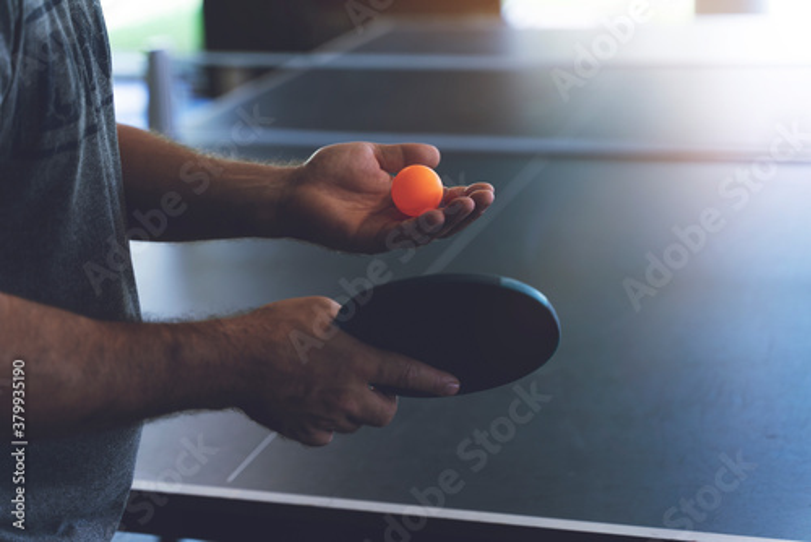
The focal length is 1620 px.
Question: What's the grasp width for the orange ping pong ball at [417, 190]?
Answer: approx. 0.04 metres

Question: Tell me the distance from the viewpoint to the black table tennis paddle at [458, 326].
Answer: approx. 1.15 metres

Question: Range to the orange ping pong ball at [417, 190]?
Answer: approx. 1.26 metres

